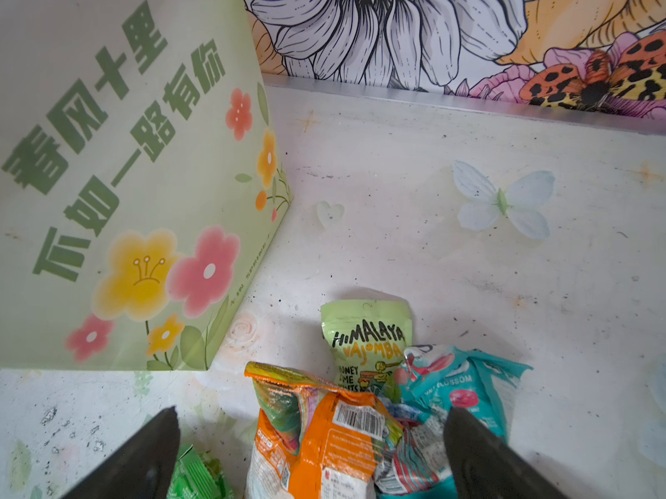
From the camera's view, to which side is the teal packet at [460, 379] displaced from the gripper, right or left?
right
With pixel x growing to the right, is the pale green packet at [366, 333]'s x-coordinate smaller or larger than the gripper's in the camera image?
larger
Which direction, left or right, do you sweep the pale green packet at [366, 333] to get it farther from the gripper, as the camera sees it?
right
